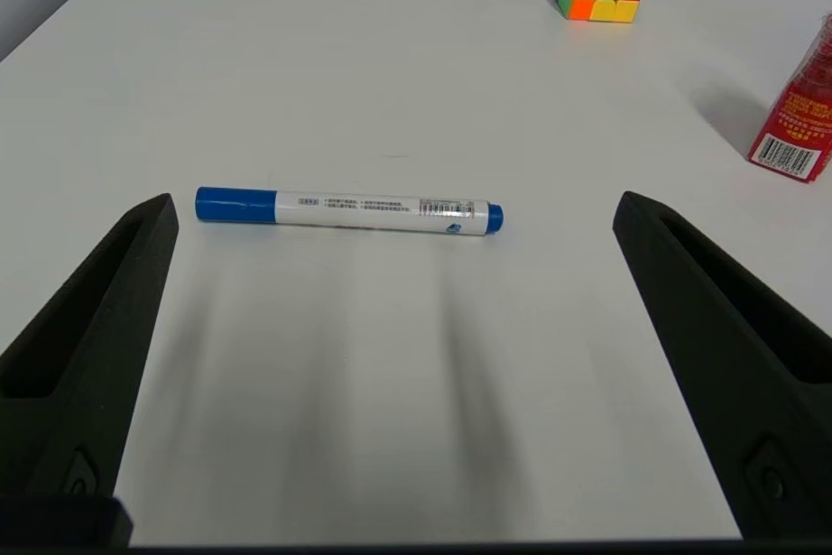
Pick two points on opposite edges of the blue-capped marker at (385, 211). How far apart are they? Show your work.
Physical size ≈ 14.4 cm
Endpoints: (195, 202), (503, 218)
Apparent size = sqrt((503 - 195)^2 + (218 - 202)^2) = 308 px
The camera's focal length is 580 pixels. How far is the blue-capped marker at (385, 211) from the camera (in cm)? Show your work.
Depth = focal length * physical size / apparent size = 580 * 14.4 / 308 = 27.1 cm
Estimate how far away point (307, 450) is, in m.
0.19
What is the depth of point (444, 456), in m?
0.19
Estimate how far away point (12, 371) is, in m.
0.08
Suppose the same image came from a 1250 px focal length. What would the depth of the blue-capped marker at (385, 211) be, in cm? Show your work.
Depth = focal length * physical size / apparent size = 1250 * 14.4 / 308 = 58.4 cm
